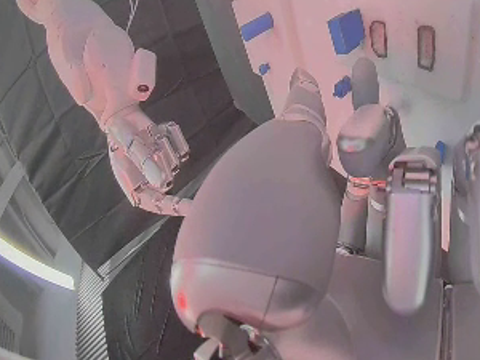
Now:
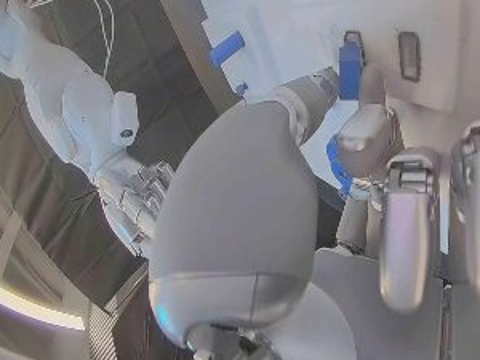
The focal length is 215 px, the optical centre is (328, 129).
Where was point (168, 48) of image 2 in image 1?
[189, 26]
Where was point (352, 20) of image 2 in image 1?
[379, 11]
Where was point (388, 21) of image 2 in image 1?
[410, 15]
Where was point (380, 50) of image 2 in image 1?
[400, 40]
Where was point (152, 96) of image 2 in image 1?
[168, 71]
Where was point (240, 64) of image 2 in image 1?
[266, 45]
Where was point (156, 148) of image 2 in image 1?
[166, 121]
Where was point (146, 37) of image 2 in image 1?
[168, 12]
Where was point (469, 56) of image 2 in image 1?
[477, 53]
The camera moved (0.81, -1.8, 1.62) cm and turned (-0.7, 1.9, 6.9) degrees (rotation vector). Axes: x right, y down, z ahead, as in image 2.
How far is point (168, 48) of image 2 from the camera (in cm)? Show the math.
In image 1: (189, 26)
Lens distortion: too large to triangulate
Depth ≈ 86.1 cm
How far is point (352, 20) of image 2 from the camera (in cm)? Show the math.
In image 1: (379, 11)
Lens distortion: too large to triangulate
Depth ≈ 12.1 cm
